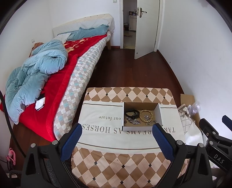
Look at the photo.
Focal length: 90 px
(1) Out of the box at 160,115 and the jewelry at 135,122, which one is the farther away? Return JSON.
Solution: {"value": "jewelry"}
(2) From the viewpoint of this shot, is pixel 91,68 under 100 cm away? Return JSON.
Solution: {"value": true}
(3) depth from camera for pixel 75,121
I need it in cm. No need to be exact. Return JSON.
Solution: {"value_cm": 52}
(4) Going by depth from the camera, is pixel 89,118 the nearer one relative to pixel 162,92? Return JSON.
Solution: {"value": true}
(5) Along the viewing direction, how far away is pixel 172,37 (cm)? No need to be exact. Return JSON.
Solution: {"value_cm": 108}
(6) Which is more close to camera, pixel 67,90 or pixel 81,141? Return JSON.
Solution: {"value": "pixel 81,141"}
